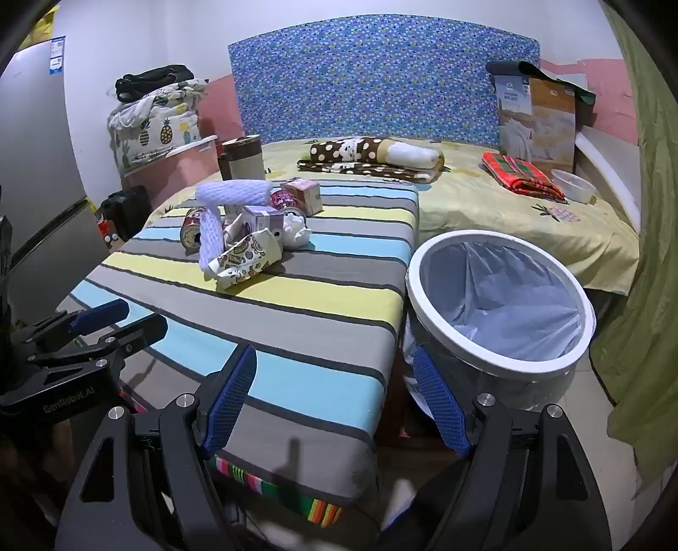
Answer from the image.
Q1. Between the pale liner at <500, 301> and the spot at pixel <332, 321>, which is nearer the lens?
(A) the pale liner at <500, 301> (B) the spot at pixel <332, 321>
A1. B

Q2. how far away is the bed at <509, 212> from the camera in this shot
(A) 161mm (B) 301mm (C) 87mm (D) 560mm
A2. D

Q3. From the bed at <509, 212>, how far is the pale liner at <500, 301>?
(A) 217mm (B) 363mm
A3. B

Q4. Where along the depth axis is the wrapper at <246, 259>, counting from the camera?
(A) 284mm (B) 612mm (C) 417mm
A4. A

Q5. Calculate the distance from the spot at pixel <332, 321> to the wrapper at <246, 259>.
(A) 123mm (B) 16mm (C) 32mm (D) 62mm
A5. A

